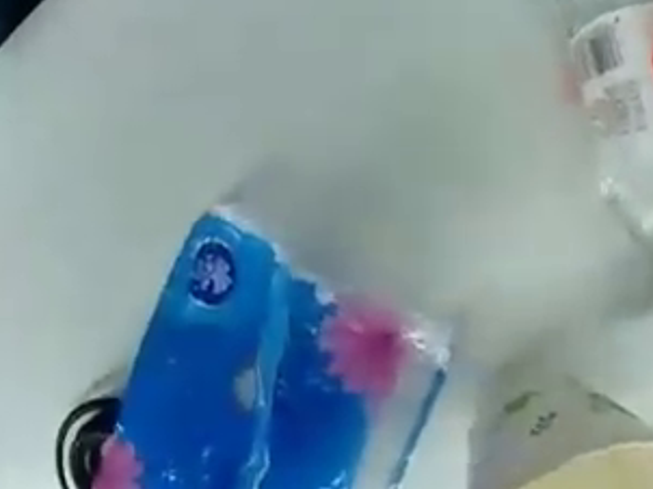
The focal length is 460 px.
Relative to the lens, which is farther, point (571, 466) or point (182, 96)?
point (182, 96)

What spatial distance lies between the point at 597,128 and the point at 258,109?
0.397 feet

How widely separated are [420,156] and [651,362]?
0.420ft

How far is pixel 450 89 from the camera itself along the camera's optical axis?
0.15 metres

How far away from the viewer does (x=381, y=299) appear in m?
0.16

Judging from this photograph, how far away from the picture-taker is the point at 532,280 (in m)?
0.15

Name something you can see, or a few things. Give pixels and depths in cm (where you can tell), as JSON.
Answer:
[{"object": "black cable", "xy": [85, 444]}, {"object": "paper cup", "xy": [597, 481]}, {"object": "tissue pack", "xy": [249, 423], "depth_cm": 13.7}]

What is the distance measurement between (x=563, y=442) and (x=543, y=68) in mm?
132

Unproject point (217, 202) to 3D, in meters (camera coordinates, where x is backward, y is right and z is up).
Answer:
(-0.170, -0.042, 0.016)

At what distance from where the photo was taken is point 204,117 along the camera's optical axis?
0.17 meters

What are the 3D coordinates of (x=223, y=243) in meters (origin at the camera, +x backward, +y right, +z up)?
(-0.163, -0.037, 0.001)

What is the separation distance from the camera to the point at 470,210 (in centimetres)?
15.7

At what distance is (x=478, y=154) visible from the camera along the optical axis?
0.509ft

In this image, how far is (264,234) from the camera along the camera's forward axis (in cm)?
16.7

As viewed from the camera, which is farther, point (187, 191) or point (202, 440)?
point (187, 191)

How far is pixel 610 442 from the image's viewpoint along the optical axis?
0.08 metres

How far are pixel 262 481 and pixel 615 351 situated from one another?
0.472 ft

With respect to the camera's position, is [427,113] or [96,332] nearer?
[427,113]
